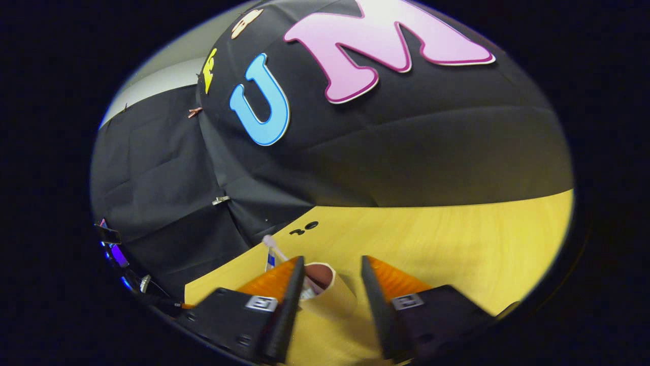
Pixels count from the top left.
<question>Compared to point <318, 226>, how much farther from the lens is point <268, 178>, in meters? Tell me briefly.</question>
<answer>The difference in camera distance, point <268, 178> minus point <318, 226>, is 0.209 metres.</answer>
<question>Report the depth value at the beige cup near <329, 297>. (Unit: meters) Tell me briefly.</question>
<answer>The camera sees the beige cup near <329, 297> at a depth of 0.149 metres.</answer>
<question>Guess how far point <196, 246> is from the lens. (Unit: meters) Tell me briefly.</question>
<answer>Point <196, 246> lies at roughly 0.762 metres from the camera.</answer>
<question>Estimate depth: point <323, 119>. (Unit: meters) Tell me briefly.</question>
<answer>The distance from the camera to point <323, 119> is 0.351 metres.</answer>
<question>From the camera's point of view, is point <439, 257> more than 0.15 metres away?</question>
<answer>Yes</answer>
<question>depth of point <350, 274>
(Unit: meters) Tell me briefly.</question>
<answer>Relative to the camera, point <350, 274> sits at a depth of 0.266 metres.</answer>
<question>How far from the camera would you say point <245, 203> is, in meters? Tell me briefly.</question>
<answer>Measured from the camera, point <245, 203> is 0.857 metres away.</answer>
